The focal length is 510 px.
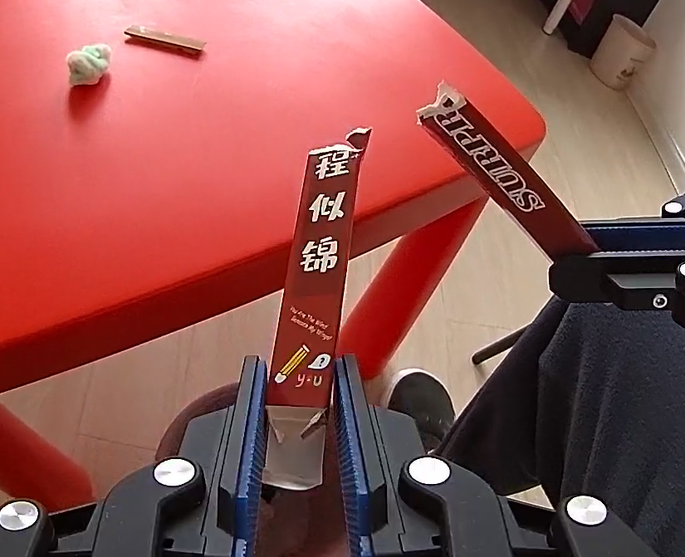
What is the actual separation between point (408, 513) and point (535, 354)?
0.987 ft

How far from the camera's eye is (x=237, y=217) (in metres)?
0.252

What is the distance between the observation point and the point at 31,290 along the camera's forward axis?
19.9cm

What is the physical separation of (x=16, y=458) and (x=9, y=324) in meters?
0.245

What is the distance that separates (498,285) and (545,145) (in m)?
0.527

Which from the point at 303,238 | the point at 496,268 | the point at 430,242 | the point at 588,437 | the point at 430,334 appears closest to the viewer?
the point at 303,238

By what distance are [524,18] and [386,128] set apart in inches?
68.97

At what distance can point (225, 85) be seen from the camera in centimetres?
30.3

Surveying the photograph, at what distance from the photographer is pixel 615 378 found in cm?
27.2

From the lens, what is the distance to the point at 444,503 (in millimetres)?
73

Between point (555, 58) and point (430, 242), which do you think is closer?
point (430, 242)

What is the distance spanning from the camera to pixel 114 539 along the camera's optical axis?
61 millimetres

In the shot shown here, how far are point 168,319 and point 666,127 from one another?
1767 millimetres

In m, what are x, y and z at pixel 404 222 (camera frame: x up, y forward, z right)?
(0.034, 0.313, 0.039)

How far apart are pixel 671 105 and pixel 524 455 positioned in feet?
5.218

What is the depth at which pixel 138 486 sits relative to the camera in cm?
7.3

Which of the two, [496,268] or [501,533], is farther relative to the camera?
[496,268]

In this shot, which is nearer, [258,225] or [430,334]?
[258,225]

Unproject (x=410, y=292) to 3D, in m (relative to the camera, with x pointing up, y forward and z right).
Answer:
(-0.016, 0.568, 0.076)

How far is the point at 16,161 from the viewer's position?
0.230m

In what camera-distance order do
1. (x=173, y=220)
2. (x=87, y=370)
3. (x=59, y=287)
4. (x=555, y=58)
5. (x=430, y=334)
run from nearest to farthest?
1. (x=59, y=287)
2. (x=173, y=220)
3. (x=87, y=370)
4. (x=430, y=334)
5. (x=555, y=58)

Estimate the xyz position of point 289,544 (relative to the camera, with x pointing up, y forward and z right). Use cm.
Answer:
(-32.4, 56.1, -5.9)

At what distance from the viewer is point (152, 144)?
0.859 ft
